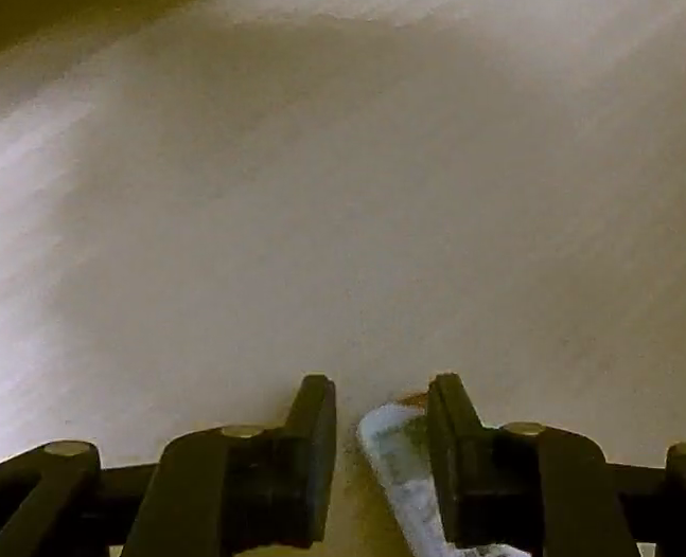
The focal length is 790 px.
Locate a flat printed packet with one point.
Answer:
(420, 502)

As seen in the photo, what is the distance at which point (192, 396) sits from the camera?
16.8 centimetres

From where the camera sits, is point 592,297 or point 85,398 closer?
point 85,398

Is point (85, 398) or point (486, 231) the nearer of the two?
point (85, 398)

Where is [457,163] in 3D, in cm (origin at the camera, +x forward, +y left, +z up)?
(19.6, -2.8, 2.8)

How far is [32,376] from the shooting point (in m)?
0.162

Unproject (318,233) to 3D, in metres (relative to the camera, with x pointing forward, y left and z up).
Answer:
(0.184, 0.006, 0.010)

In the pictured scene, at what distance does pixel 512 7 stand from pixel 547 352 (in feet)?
0.320

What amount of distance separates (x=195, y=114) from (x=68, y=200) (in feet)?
0.120

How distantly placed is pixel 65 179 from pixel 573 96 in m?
0.134

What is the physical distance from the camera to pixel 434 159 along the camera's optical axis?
0.195 m

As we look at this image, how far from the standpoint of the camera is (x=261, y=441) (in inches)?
4.06

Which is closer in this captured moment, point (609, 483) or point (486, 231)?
point (609, 483)

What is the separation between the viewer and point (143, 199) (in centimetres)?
17.8

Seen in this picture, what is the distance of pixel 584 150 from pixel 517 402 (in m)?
0.071

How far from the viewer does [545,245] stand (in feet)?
0.640

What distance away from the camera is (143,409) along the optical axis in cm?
16.5

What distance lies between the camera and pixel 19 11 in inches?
7.20
